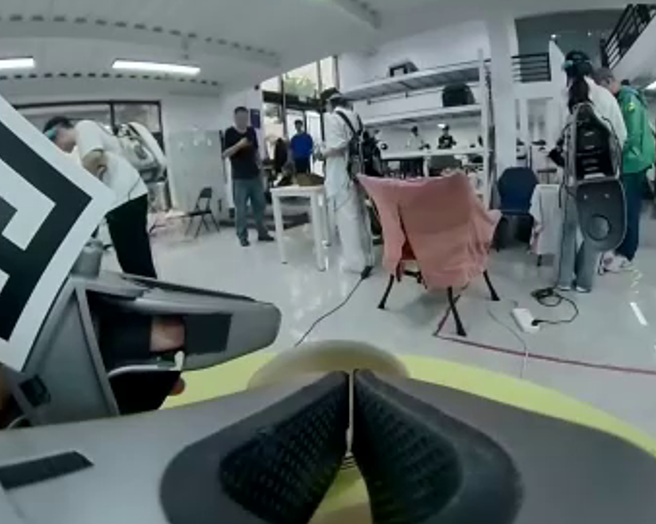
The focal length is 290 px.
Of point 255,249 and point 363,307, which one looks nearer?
point 363,307

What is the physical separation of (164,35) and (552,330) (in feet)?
16.069

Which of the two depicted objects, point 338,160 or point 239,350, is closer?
point 239,350

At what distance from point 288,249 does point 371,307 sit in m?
1.835

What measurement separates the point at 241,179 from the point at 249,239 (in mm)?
984

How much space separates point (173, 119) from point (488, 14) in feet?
17.034

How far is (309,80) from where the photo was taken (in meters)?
5.279

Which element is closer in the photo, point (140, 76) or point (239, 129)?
point (239, 129)

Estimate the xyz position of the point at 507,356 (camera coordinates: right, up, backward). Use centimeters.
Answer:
(87.6, -48.4, -129.6)

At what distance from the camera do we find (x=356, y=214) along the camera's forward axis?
7.945 ft

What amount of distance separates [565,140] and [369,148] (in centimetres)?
140.9

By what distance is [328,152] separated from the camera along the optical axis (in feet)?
7.356

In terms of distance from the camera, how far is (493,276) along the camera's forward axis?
217.1 centimetres

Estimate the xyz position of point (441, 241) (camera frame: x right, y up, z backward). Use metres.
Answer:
(0.556, 0.094, -1.381)

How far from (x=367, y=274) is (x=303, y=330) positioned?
96.0 centimetres

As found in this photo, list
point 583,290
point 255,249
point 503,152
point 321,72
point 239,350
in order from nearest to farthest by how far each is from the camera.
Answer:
1. point 239,350
2. point 583,290
3. point 503,152
4. point 255,249
5. point 321,72

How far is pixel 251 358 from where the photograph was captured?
0.336 metres

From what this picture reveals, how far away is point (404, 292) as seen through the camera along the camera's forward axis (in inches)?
84.60

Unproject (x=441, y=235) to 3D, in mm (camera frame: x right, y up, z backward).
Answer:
(552, 121, -1367)

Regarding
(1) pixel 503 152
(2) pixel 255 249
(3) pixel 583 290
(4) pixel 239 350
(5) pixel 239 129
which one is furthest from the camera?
(2) pixel 255 249

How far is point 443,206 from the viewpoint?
127.6cm

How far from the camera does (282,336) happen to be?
1.758 meters

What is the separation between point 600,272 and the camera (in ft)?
6.109
